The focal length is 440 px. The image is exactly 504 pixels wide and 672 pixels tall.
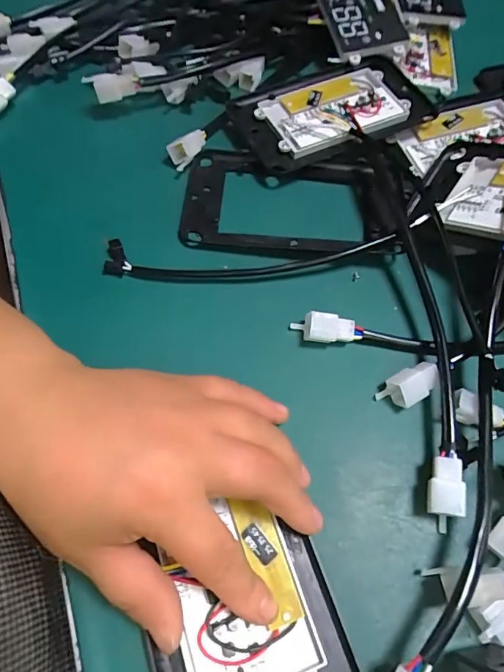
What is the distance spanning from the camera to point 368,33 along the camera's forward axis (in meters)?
0.36

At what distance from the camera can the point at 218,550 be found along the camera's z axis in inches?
7.32

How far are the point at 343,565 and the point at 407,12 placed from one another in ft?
1.46

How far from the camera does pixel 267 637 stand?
0.21 m

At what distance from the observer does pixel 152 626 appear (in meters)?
0.19

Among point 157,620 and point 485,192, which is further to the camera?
point 485,192

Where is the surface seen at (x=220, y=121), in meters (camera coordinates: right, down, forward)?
(-0.025, -0.171, 0.351)

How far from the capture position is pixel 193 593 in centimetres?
21.1

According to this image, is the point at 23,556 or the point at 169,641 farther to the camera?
the point at 23,556

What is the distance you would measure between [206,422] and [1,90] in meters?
0.31

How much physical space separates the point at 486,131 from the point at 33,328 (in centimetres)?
36.7

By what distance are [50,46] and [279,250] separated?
10.76 inches

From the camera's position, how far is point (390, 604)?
0.725ft

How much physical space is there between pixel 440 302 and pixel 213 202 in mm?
173

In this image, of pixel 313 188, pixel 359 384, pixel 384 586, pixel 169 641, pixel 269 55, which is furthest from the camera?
pixel 269 55

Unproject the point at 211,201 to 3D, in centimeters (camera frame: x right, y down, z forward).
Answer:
(-3.0, -9.8, 32.1)

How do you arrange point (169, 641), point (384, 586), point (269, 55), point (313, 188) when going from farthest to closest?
point (269, 55)
point (313, 188)
point (384, 586)
point (169, 641)

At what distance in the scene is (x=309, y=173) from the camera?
0.33 metres

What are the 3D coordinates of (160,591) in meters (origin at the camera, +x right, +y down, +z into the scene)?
(-0.040, 0.112, 0.193)

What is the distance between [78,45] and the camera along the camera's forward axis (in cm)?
35.8

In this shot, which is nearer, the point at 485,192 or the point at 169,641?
the point at 169,641

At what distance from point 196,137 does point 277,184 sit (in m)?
0.07

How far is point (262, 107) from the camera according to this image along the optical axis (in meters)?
0.35
